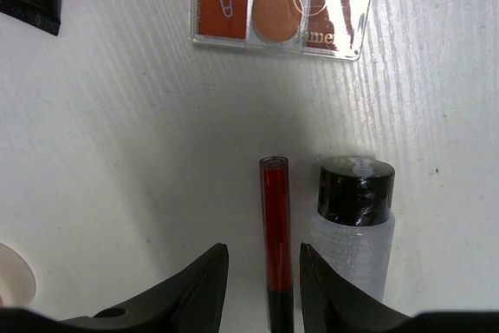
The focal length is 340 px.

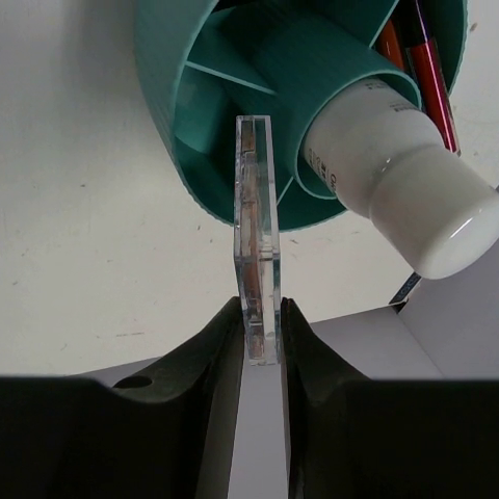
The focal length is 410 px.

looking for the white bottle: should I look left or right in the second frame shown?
right
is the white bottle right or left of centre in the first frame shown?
right
